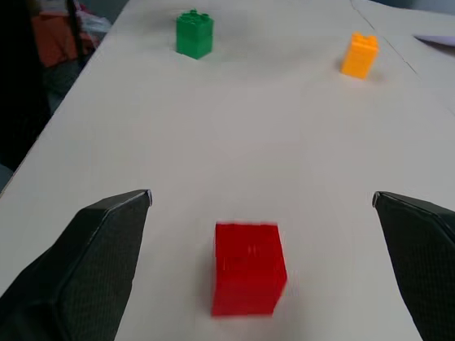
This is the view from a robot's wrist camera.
For a 1.5 cm opening, is the cube located at 250,264 narrow enough?
No.

I want to know how far the cube located at 250,264 is from the camera. Use centimetres.
That's 14.2 cm.

Please tell me how long the cube located at 250,264 is. Use centimetres.
It comes to about 4.5 cm.

